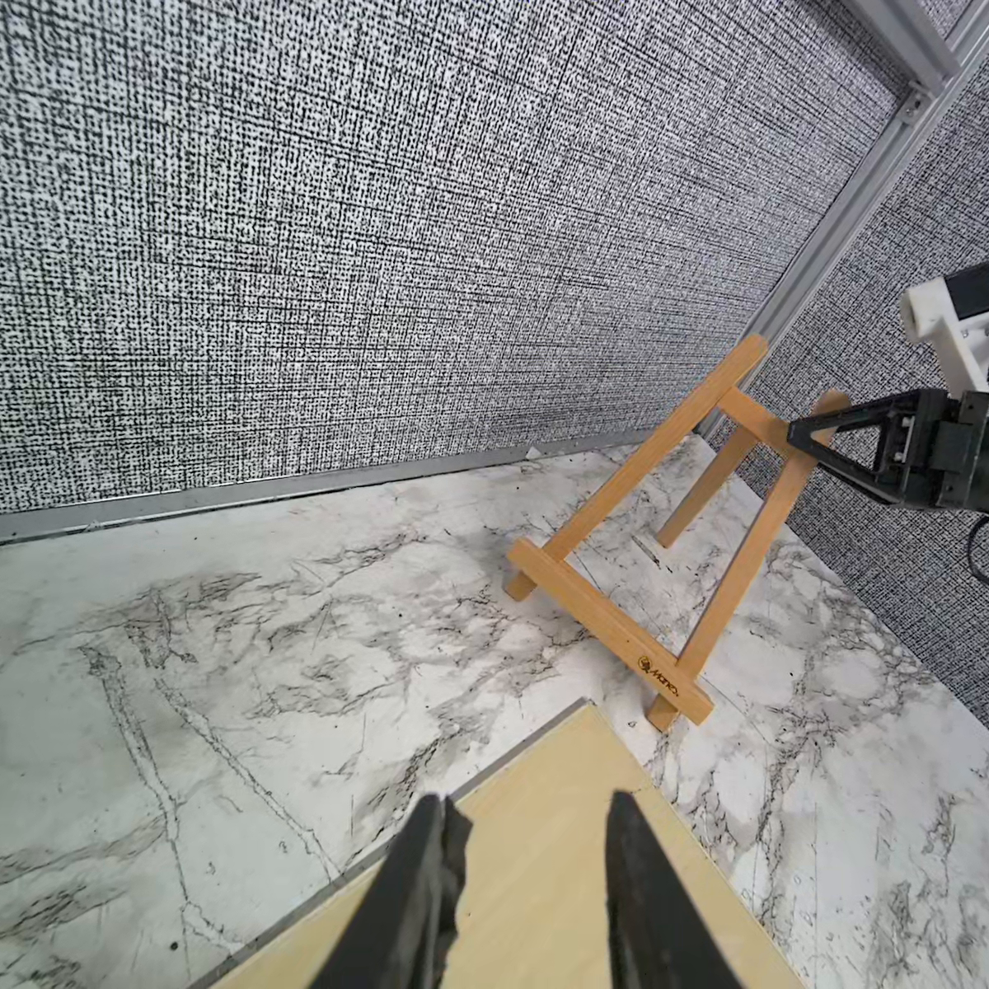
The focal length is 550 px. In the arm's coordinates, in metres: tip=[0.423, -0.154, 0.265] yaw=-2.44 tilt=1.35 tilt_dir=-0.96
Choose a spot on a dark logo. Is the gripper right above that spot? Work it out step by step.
Dark logo: at (658, 676)
Going straight down, the gripper lands: below the picture
Error right in the picture ≈ 0.198 m
Error up in the picture ≈ 0.194 m
Picture right, in the arm's axes = (cos(yaw), sin(yaw)) = (cos(-2.44), sin(-2.44)) = (-0.764, -0.645)
Picture up, in the arm's axes = (-sin(yaw), cos(yaw)) = (0.645, -0.764)
Move = error right × picture right + error up × picture up = 0.198 × (-0.764, -0.645) + 0.194 × (0.645, -0.764) = (-0.026, -0.276) m
New position = tip + move = (0.423, -0.154) + (-0.026, -0.276) = (0.397, -0.430) m
Distance to move = √((-0.026)² + (-0.276)²) = 0.277 m
Lined up (within 0.02 m)? 0.277 ≥ 0.02, so no
